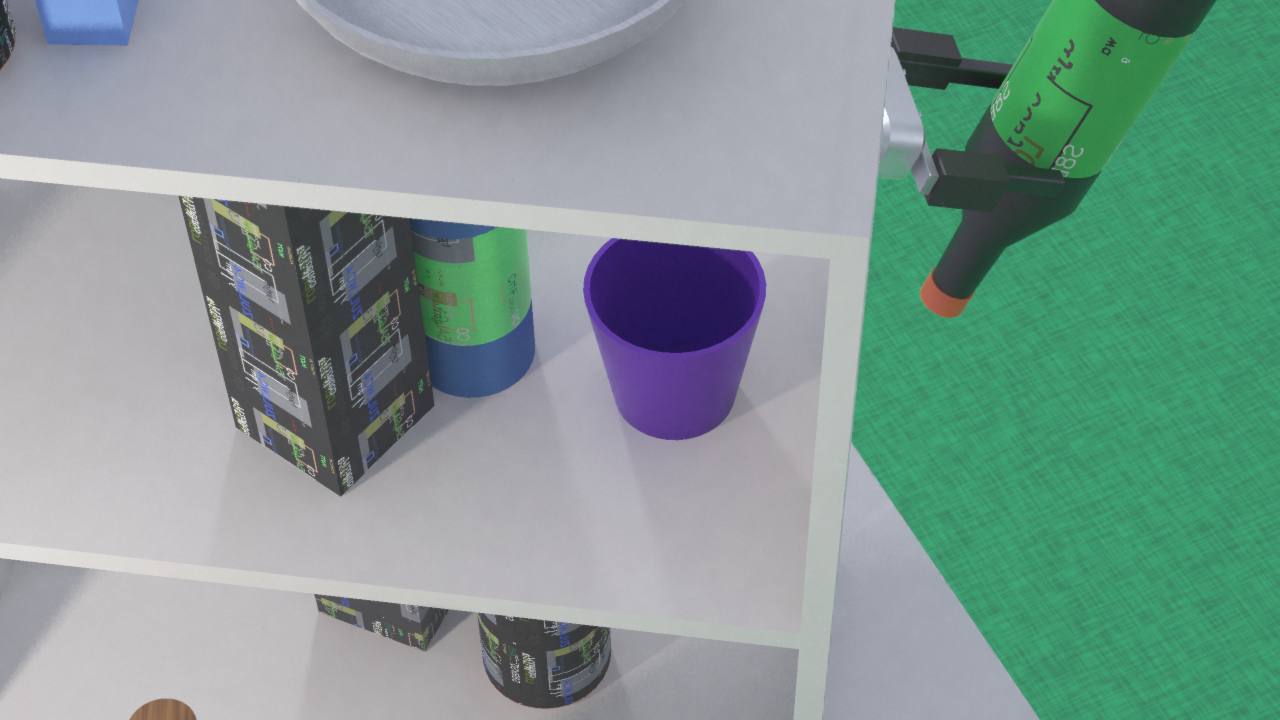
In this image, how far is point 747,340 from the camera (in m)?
1.044

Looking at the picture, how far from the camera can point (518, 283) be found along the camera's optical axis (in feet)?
3.497

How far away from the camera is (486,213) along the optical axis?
2.735ft

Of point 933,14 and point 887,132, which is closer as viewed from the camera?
point 887,132

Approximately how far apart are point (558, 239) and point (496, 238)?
146mm

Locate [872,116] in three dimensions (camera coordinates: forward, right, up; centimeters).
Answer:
(85.2, 8.6, 9.0)

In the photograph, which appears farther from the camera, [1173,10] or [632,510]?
[1173,10]

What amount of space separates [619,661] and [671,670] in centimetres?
3.1

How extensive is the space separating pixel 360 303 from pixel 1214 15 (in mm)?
2125

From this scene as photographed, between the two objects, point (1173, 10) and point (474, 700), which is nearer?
point (1173, 10)

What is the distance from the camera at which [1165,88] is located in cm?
282.6

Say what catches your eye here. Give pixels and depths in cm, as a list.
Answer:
- cup (673, 319): 111.3 cm

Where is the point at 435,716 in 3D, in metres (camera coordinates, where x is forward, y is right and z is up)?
(1.304, -0.116, -0.202)

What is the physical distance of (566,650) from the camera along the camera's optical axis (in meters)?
1.258

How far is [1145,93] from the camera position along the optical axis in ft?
4.198

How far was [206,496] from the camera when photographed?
3.527 feet

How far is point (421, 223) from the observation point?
101.7 cm

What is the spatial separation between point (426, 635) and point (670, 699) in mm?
145
